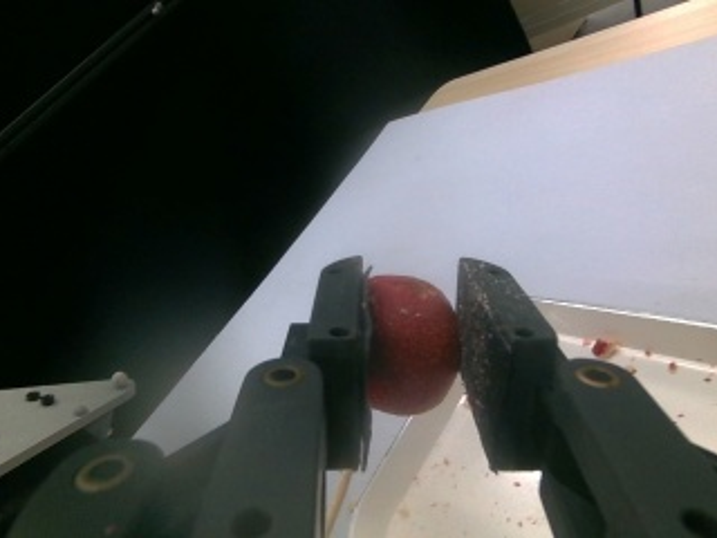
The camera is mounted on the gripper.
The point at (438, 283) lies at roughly thirteen inches from the camera.
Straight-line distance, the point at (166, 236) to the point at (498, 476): forty-four inches.
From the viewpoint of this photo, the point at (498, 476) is eight inches away.
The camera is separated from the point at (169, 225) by forty-seven inches.
